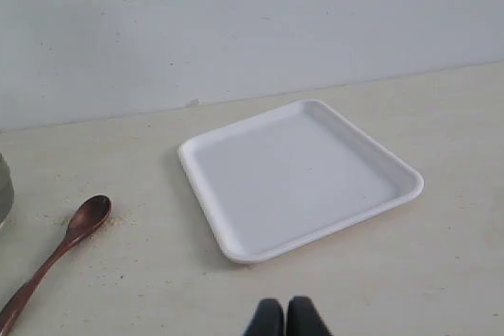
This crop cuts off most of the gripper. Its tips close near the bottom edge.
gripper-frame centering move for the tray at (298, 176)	17 millimetres right, then 68 millimetres down
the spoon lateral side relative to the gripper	left
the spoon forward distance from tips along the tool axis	274 millimetres
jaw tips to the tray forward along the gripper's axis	366 millimetres
